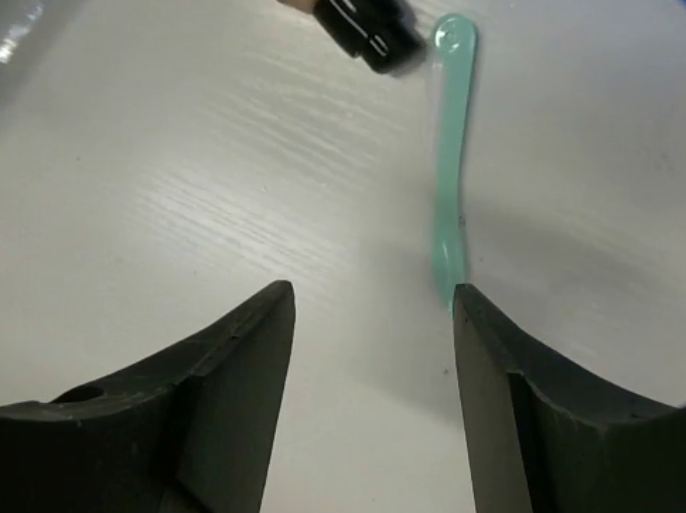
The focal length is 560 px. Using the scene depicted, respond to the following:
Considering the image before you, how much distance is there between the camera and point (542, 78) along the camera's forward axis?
17.6cm

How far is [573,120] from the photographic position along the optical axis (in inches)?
7.01

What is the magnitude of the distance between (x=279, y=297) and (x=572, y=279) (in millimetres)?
115

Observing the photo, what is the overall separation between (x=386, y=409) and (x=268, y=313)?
0.407 ft

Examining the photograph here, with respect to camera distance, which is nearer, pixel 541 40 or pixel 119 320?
pixel 541 40

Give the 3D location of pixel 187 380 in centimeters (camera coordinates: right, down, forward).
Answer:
(-2.3, 1.8, 8.5)

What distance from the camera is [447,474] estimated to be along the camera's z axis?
23.5cm

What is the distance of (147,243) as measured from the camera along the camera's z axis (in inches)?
9.18

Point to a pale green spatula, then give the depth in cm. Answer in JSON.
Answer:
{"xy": [449, 157], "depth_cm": 19.1}

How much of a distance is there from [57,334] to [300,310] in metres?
0.115

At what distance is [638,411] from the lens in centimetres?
6.6

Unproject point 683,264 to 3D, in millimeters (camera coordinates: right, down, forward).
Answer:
(119, 3, 184)

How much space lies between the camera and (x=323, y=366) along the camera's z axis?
0.761ft

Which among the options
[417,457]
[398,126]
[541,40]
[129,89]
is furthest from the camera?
[417,457]

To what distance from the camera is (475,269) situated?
0.203 meters

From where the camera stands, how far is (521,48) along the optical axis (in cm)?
17.5

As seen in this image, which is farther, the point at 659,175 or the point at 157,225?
the point at 157,225

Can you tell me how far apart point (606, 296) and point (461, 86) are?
91 millimetres
